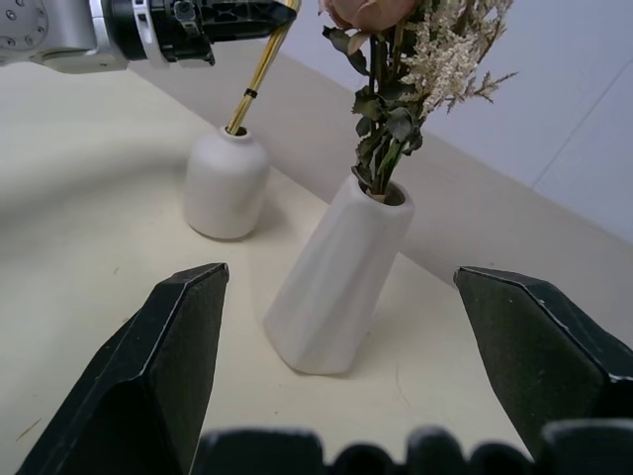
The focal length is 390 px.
The faceted white vase at (317, 321) measures 2 inches across.
Relative to the camera, the faceted white vase at (317, 321) sits at a depth of 11 inches.
